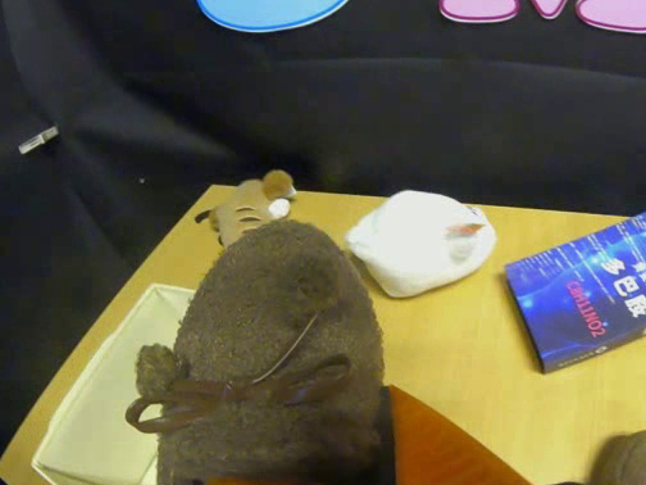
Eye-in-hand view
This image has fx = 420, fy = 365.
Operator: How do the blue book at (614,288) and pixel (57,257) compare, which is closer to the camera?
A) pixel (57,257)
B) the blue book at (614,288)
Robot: B) the blue book at (614,288)
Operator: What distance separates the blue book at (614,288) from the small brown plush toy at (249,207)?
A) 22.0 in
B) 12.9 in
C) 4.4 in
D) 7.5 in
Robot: A) 22.0 in
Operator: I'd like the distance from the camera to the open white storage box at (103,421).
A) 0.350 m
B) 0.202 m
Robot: A) 0.350 m
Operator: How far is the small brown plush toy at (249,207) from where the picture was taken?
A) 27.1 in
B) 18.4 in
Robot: A) 27.1 in
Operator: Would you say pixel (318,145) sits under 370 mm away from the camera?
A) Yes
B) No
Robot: B) No
